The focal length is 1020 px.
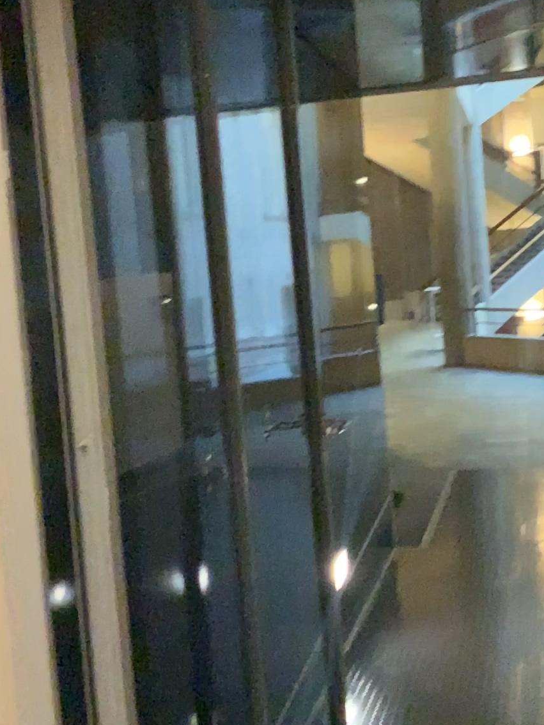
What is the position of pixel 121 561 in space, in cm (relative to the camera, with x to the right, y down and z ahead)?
(-28, 38, 199)

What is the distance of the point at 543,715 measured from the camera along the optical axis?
3.55 metres

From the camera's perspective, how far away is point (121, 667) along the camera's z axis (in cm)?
193

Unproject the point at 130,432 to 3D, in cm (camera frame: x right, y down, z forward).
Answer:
(-33, 16, 242)

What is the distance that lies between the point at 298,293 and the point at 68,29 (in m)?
1.43

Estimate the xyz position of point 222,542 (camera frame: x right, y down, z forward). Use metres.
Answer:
(-0.13, 0.48, 2.76)

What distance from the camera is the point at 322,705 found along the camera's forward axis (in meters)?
3.52

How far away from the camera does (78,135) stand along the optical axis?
1842mm

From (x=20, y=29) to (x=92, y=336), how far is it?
1.81ft

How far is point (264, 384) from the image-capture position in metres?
3.17

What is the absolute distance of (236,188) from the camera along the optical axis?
9.86 ft

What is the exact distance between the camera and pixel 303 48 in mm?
3075

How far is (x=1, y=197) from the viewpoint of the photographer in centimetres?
175

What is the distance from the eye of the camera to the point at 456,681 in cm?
392
